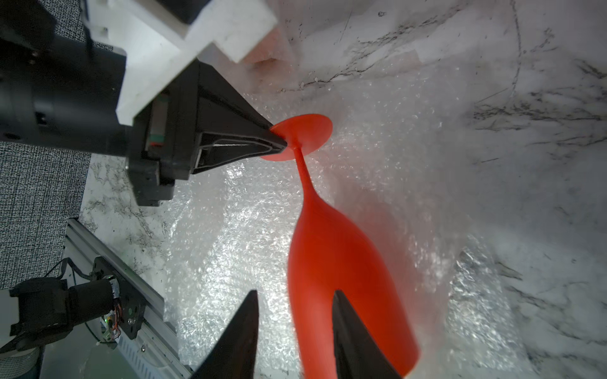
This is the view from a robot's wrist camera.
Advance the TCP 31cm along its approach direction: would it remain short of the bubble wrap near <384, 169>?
no
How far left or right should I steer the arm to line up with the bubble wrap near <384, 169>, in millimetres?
right: 87mm
